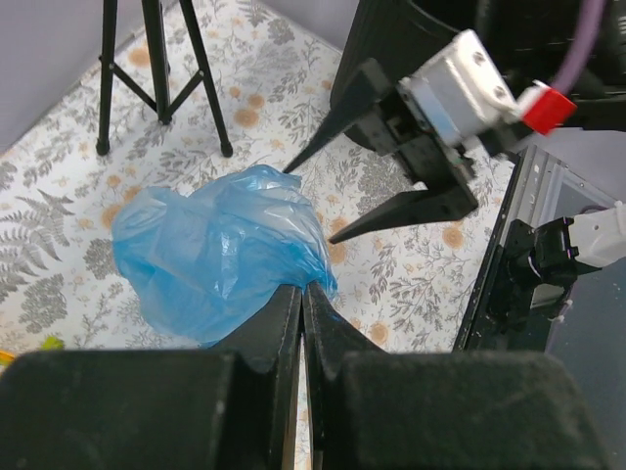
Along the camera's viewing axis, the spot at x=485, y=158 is 742 millimetres out.
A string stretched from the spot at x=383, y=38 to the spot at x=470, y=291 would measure 411 millimetres.
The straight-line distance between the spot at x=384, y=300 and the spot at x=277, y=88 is 410 millimetres.
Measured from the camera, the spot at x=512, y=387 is 32 millimetres away.
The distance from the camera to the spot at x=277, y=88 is 681 millimetres.
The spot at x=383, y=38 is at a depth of 496 millimetres.
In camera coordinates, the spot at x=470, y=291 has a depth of 632 millimetres.
